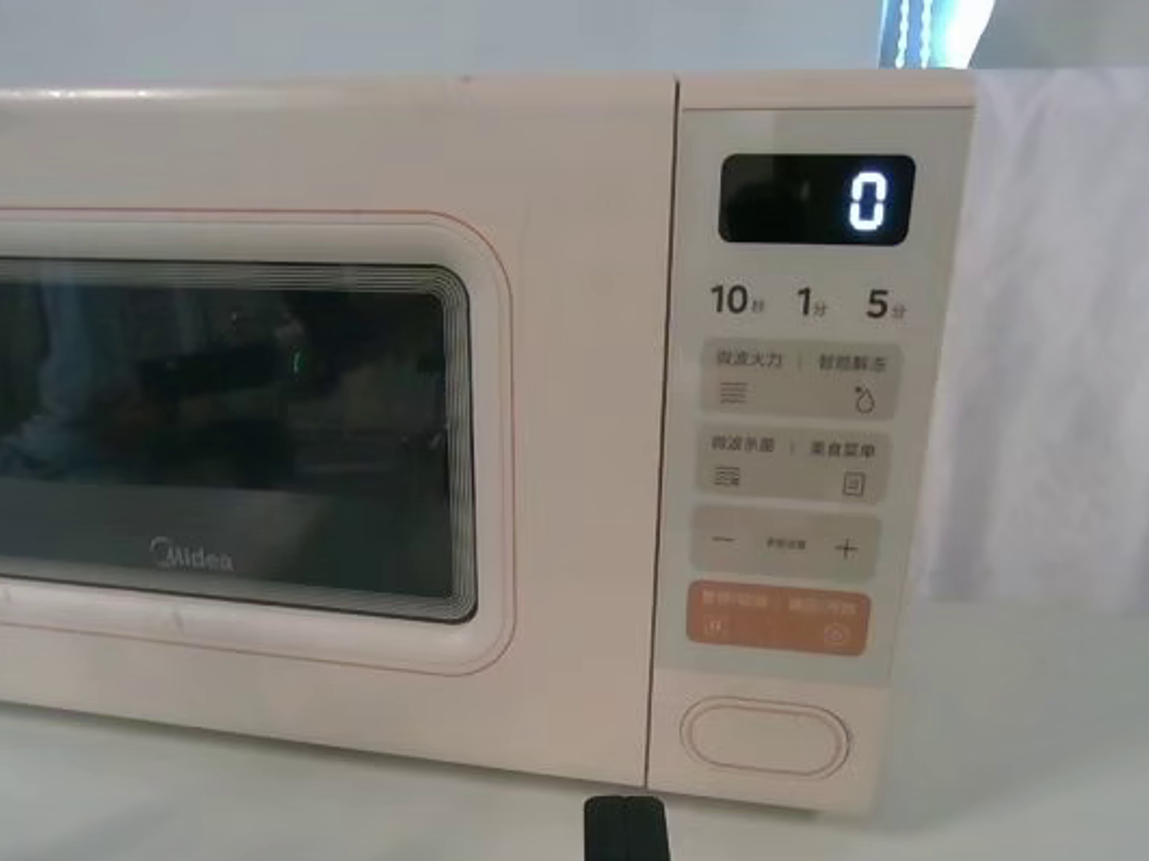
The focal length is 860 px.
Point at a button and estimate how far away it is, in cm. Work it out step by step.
Position in the image: (767, 738)
Opposite edges: (680, 727), (850, 746)
Apparent size = √((850 − 680)² + (746 − 727)²) = 171 px
Physical size ≈ 5.8 cm
Distance from the camera = focal length × physical size / apparent size = 860 × 5.8 / 171 = 29.2 cm
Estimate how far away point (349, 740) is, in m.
0.331
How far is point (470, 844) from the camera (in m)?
0.302
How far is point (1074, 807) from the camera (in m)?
0.328
